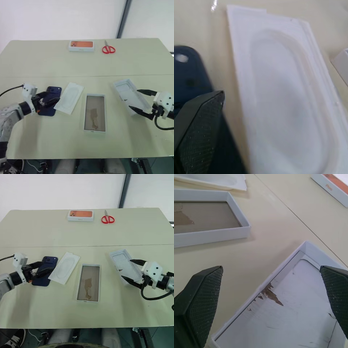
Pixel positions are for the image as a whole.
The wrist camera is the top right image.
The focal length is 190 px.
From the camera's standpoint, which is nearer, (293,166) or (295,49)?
(293,166)

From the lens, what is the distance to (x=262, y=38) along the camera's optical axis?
6.74 inches

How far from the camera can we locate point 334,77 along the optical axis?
0.191m

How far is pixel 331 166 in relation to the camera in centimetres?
13.3

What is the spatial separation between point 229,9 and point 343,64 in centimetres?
12.6

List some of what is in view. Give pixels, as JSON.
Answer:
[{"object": "white card", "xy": [281, 117]}]

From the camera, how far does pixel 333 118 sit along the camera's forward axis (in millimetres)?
156

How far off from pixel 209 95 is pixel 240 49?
0.243 ft

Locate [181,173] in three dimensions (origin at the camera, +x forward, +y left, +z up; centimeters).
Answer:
(6.0, 2.5, -2.7)

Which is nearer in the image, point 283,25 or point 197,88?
point 197,88

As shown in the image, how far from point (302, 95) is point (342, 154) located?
0.180 ft

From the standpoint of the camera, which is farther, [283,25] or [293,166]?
[283,25]

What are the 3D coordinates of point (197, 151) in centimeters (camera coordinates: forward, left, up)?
(6.9, 2.3, -2.3)

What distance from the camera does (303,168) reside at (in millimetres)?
125

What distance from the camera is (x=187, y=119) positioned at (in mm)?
68

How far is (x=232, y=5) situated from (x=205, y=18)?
0.033 metres

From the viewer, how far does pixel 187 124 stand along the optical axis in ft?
0.215

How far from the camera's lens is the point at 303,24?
8.03 inches
